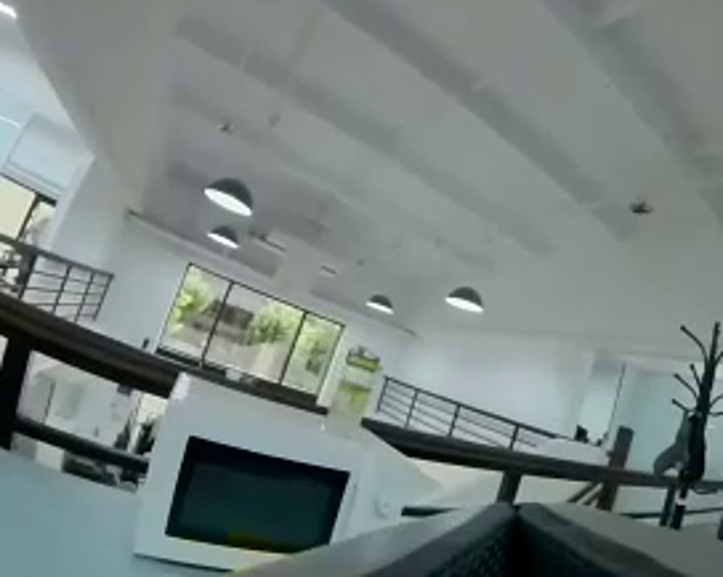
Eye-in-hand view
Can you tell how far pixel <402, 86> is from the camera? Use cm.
361 cm, roughly.
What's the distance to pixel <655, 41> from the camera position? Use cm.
191 cm.
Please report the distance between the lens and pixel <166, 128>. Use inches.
That's 225 in.
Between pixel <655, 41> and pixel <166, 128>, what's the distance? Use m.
Best guess: 6.02 m.
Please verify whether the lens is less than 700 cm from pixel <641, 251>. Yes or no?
Yes.
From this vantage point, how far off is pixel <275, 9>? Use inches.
I'd estimate 130 in.
